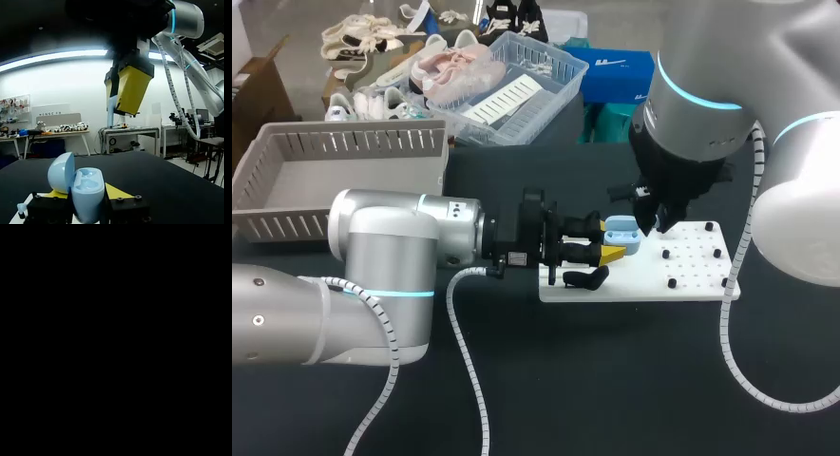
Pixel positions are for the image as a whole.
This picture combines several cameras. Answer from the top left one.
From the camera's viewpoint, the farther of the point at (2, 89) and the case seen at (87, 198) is the point at (2, 89).
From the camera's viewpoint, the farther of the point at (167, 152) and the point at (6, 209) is the point at (167, 152).
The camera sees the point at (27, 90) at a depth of 2.86 m.
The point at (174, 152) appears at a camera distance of 3.24 m.
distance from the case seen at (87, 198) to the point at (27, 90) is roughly 3.50 m
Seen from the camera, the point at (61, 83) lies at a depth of 3.03 m.
